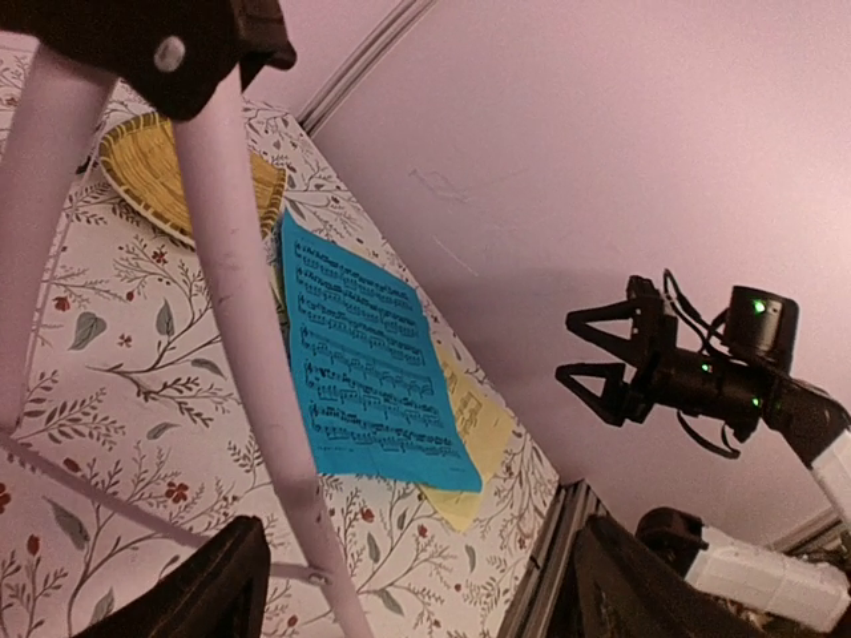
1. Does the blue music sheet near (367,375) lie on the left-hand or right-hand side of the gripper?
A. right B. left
B
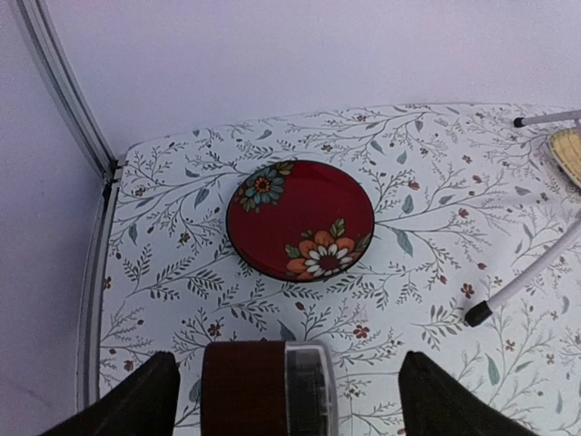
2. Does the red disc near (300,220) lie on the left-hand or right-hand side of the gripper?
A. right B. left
A
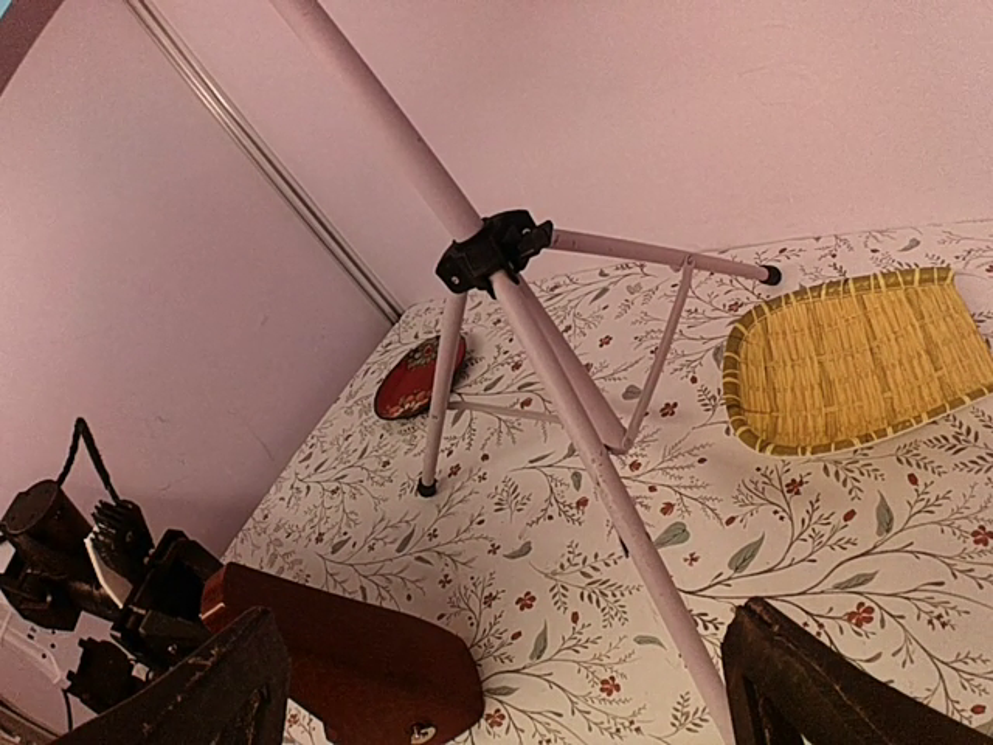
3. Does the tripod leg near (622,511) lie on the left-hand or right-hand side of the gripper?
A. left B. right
B
